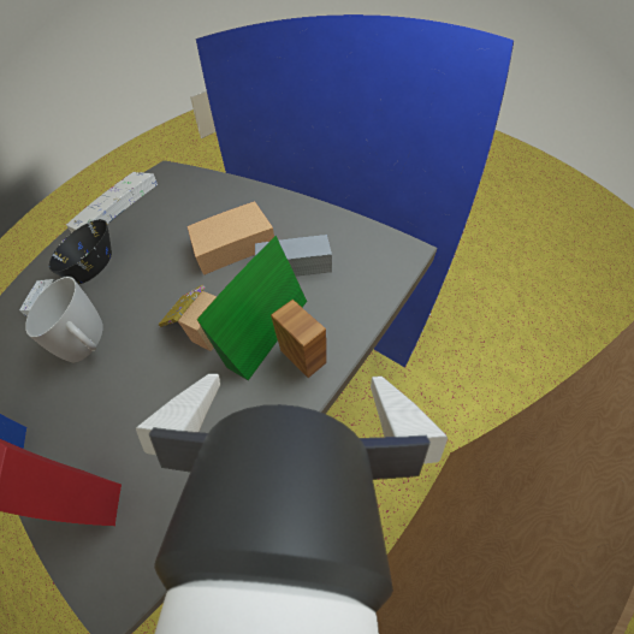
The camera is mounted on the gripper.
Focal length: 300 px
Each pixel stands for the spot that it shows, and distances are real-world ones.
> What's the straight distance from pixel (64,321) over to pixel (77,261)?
10.5 inches
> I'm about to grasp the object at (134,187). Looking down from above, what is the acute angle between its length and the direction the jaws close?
60°
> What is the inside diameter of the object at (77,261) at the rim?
5.2 inches
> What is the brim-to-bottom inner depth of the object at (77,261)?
2.0 inches
